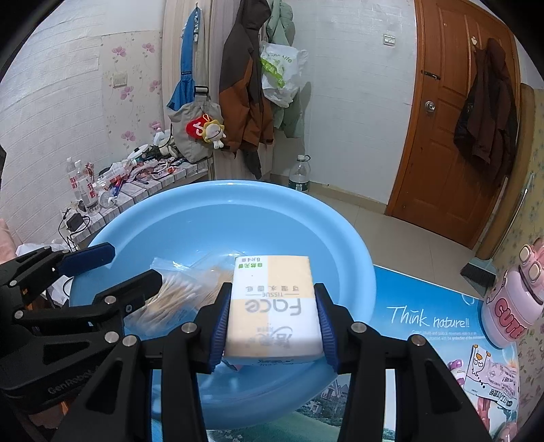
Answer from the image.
In camera coordinates, the spot at (x=140, y=149) has a depth of 89 centimeters.
When the spot at (x=159, y=303) and the spot at (x=114, y=151) are compared by distance to the camera, the closer is the spot at (x=159, y=303).
The spot at (x=249, y=347) sits 8 centimeters from the camera.
